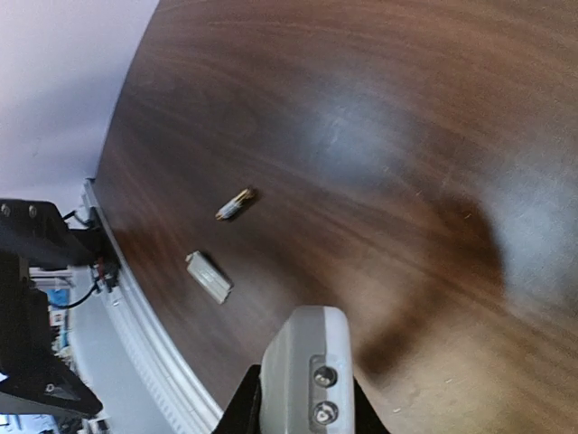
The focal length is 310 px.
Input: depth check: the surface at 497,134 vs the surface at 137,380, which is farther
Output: The surface at 137,380.
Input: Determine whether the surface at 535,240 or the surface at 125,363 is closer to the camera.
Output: The surface at 535,240.
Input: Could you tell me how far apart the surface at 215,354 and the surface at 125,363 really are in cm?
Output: 28 cm.
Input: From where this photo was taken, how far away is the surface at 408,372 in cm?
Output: 17 cm.
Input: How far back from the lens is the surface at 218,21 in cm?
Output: 32 cm.
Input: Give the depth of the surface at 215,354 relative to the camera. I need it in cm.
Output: 28 cm.
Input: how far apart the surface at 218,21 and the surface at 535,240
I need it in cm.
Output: 39 cm.
